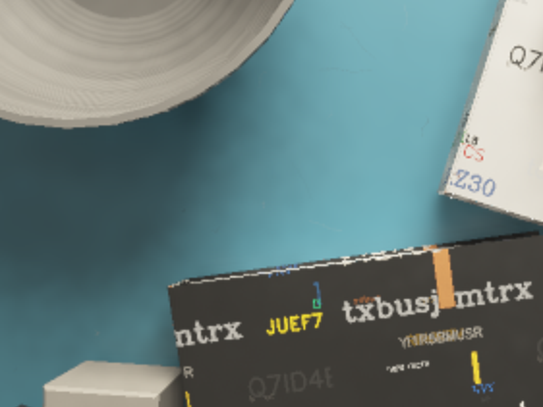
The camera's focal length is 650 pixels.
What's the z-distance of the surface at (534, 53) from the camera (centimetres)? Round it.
About 26 cm
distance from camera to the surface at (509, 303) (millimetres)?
About 256 mm
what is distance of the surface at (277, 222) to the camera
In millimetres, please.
About 300 mm
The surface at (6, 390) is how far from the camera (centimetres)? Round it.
About 31 cm
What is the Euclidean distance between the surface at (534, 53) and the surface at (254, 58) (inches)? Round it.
About 5 in
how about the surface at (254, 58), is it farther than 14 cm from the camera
Yep
